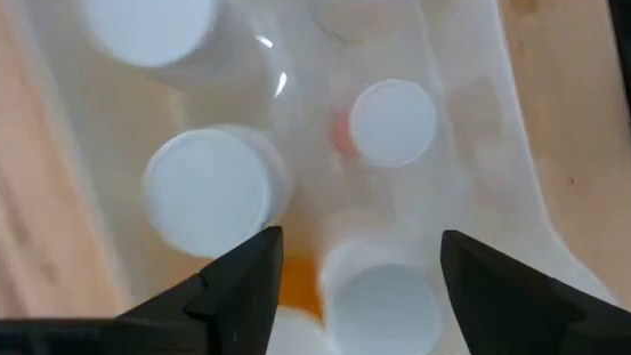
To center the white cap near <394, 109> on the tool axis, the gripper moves 0.8 cm to the right and 3.8 cm up.
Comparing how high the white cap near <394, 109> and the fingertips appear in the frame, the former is higher.
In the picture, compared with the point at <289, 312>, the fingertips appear higher.
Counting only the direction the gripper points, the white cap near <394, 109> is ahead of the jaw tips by 1.9 cm.
